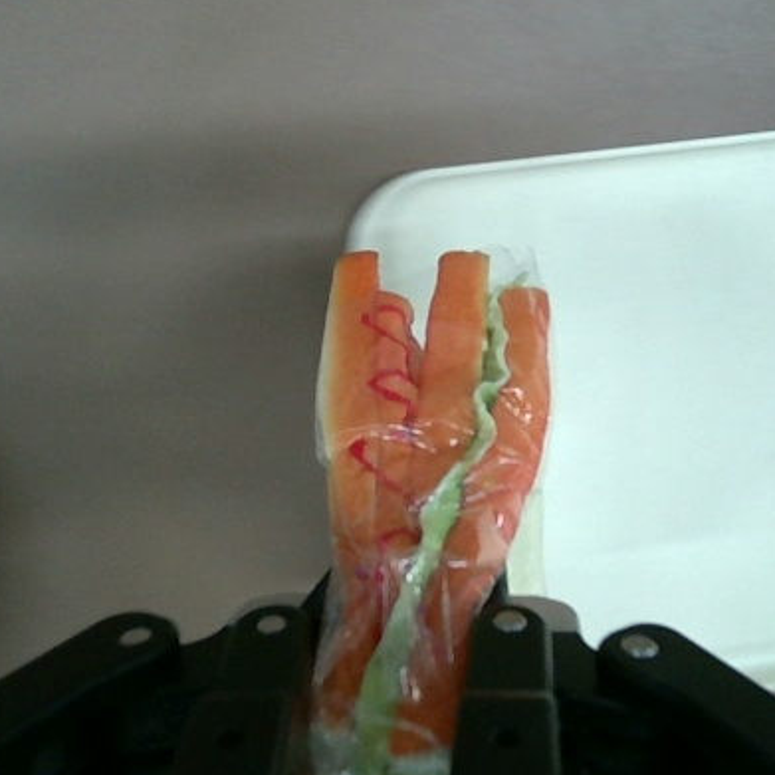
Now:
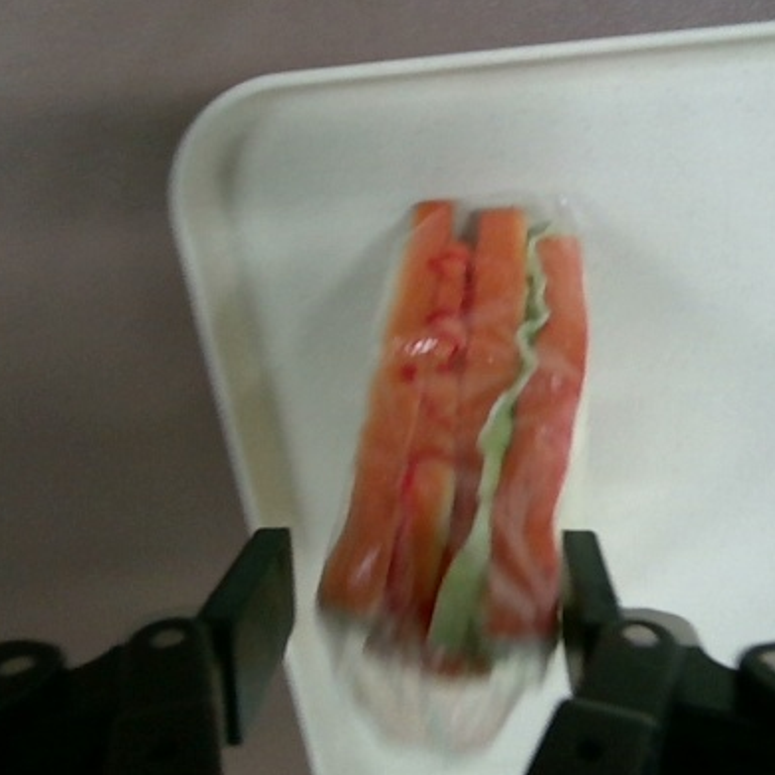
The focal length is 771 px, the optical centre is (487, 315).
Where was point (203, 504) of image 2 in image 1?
hidden
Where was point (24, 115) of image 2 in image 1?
[248, 194]
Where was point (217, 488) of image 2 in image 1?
hidden
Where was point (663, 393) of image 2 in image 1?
[686, 377]
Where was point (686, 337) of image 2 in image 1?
[702, 337]
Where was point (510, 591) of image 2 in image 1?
moved
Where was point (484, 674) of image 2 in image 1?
moved
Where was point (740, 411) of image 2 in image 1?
[739, 388]
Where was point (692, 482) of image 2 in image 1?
[707, 441]
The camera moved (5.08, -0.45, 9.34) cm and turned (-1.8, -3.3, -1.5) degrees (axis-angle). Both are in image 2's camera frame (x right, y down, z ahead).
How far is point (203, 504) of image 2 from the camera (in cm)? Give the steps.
Same point in image 1: hidden, so can't triangulate
Estimated depth ≈ 24.6 cm
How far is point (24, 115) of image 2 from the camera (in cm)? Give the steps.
Same point in image 1: (248, 194)
Lens distortion: small
Without the rotation = (248, 194) rotated by (1.8, 3.3, 1.5) degrees = (298, 166)
Parallax in x = 298 - 24 = 274 px
Pixels from centre = 298 - 487 = -189 px
Depth = (focal length * move right - pixels from centre * move ahead) / parallax = (771 * 5.08 - (-189) * 9.34) / 274 = (3916.68 - (-1765.26)) / 274 = 5681.94 / 274 = 20.7 cm
